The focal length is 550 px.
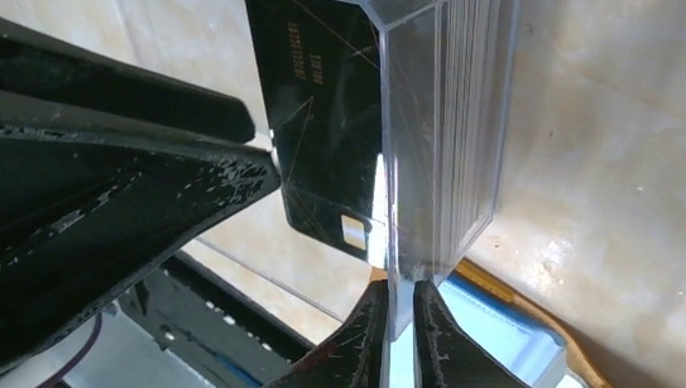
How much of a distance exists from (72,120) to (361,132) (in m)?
0.064

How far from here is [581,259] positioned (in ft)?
0.552

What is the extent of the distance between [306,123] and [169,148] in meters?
0.035

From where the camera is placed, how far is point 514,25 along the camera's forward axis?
0.475 ft

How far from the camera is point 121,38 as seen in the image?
28.1 centimetres

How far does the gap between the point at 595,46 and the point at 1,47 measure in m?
0.144

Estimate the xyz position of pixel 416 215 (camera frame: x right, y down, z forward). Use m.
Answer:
(0.018, 0.005, 0.134)

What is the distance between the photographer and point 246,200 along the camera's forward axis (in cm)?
15.4

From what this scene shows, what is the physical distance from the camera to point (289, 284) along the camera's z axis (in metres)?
0.305

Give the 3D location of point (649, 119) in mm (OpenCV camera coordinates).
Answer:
(79, -19, 132)

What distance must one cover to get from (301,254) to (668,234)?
17.8 centimetres

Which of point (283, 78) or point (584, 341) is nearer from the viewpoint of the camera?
point (283, 78)

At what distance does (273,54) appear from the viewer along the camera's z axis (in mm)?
143

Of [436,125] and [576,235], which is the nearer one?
[436,125]

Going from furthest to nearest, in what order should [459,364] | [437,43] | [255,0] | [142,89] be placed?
[142,89]
[255,0]
[437,43]
[459,364]

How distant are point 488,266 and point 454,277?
0.014m

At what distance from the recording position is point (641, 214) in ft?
0.481

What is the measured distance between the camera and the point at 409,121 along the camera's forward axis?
0.389 feet

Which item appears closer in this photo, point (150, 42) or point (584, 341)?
point (584, 341)

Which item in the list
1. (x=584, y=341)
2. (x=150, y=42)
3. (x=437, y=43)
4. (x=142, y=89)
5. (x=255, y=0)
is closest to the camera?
(x=437, y=43)

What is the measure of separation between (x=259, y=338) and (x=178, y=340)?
0.118 meters

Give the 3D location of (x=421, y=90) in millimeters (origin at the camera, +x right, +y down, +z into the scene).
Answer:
(17, -22, 117)

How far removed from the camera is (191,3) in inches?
9.10
